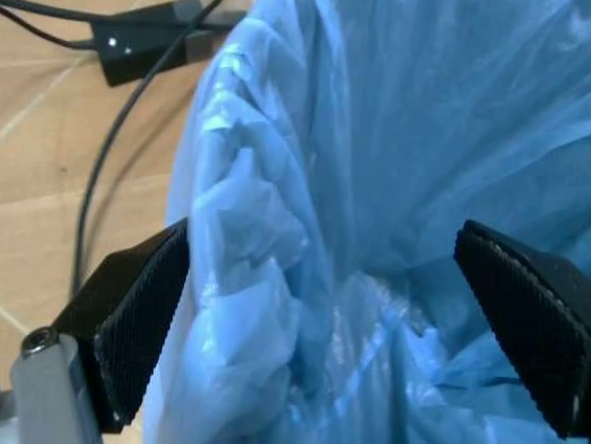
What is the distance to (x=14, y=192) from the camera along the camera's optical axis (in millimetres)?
312

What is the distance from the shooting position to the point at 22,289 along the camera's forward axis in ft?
0.928

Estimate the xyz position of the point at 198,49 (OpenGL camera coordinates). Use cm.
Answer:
(-11.4, 15.1, -39.8)

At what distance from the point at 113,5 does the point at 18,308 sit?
28.6 cm

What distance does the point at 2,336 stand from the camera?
0.880ft

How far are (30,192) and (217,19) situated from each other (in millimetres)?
237

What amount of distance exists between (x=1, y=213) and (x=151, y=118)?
0.477 ft

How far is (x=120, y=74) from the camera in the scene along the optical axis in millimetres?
367

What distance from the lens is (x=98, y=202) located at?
32.1 centimetres

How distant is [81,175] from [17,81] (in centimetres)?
11.7

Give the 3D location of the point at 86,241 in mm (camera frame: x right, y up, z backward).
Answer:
(-189, -13, -306)

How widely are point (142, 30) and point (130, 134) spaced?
0.088 metres

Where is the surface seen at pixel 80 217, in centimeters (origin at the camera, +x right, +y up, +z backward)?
(-19.0, 0.3, -29.9)

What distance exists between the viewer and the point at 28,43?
1.239 ft

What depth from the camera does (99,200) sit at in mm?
321

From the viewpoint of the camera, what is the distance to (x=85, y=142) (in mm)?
341

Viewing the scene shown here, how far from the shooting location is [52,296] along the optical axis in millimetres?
284

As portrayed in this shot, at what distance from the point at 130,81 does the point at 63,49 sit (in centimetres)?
8.2
